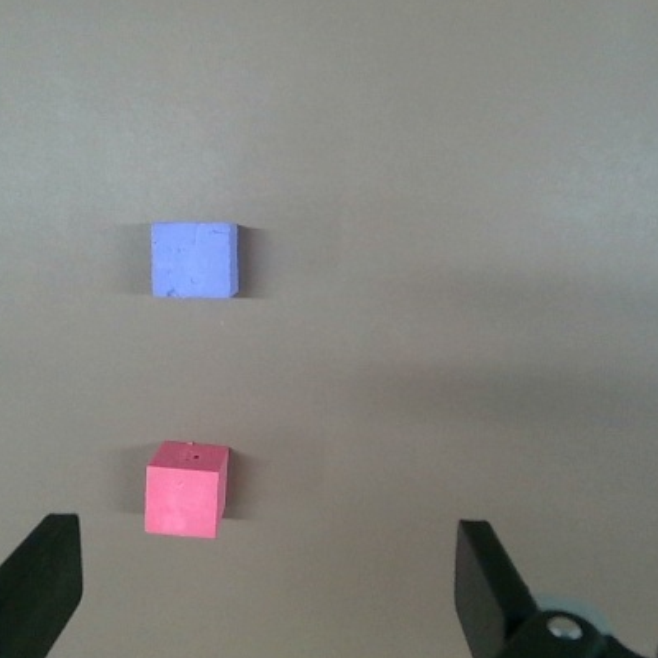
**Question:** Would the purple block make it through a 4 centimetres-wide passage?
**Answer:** no

